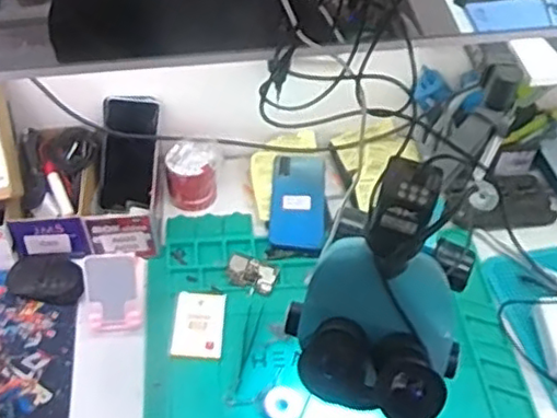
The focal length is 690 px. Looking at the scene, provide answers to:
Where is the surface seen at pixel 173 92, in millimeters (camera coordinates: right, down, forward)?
(-156, -173, 1010)

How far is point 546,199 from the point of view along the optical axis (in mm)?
1063

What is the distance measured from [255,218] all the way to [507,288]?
348 mm

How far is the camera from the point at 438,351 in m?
0.587

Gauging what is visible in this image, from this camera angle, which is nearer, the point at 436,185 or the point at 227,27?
the point at 436,185

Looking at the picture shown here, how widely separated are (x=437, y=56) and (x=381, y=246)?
0.534 m

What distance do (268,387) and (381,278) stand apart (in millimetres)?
325

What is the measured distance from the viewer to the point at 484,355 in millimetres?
900

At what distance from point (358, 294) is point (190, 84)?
536 millimetres

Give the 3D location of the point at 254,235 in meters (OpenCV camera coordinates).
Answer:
(-0.036, 0.037, 0.992)

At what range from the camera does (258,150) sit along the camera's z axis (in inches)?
42.32

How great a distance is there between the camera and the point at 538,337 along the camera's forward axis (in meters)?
0.891

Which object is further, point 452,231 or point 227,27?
point 452,231

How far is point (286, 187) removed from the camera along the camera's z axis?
1038 mm

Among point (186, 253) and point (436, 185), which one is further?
point (186, 253)

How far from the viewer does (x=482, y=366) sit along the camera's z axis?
0.891 meters

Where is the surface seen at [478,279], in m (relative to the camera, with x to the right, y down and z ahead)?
(0.264, 0.092, 0.965)

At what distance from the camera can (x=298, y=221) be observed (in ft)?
3.297

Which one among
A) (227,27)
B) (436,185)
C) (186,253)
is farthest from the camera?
(186,253)

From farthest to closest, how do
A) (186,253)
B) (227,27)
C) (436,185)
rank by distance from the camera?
(186,253), (227,27), (436,185)

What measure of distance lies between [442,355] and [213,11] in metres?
0.500

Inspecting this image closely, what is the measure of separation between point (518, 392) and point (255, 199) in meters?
0.421

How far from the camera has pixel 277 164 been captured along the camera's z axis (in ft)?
3.481
